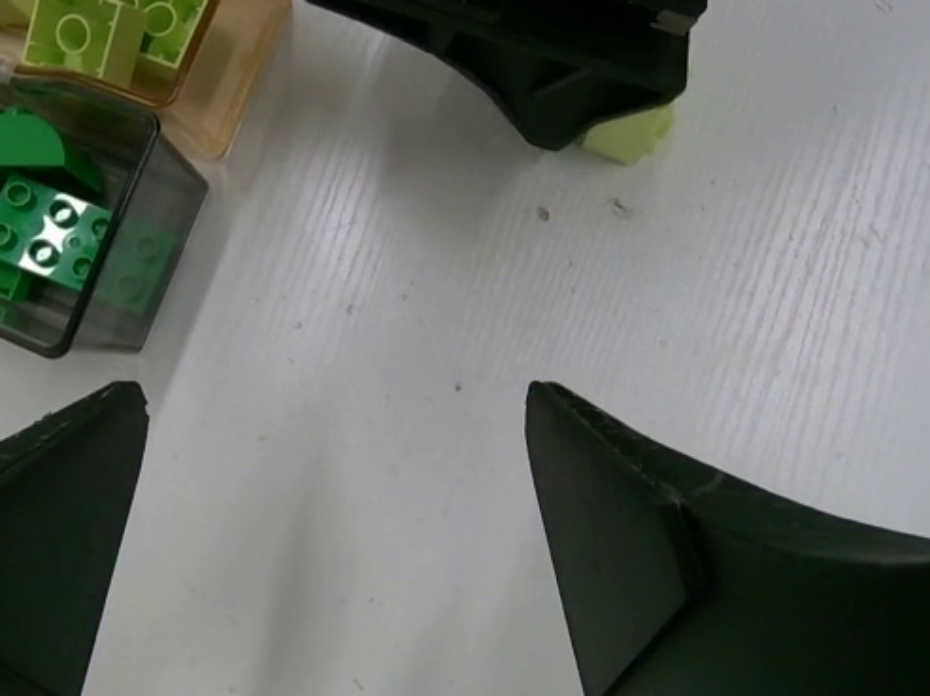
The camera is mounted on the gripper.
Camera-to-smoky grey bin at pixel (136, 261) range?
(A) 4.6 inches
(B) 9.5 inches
B

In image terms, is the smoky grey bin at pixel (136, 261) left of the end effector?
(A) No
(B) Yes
B

